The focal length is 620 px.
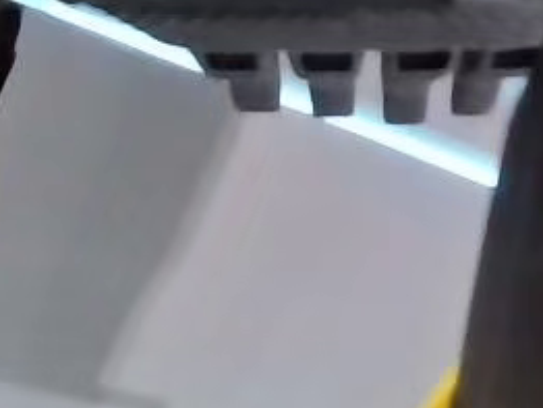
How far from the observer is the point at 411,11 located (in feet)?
0.191

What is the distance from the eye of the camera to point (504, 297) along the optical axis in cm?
5.7

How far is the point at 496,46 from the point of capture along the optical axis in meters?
0.067

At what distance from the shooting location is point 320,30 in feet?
0.234

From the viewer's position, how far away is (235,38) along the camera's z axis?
9.2 cm

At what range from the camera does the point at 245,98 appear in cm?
12.9
